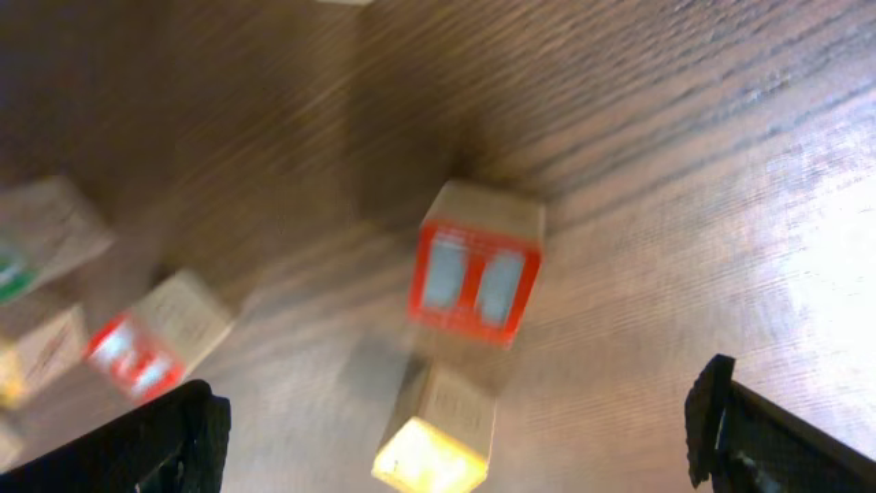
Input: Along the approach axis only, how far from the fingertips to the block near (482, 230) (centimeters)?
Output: 2.5 centimeters.
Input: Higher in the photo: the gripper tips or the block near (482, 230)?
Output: The block near (482, 230).
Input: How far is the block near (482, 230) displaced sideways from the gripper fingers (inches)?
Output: Right: 0.5 inches.
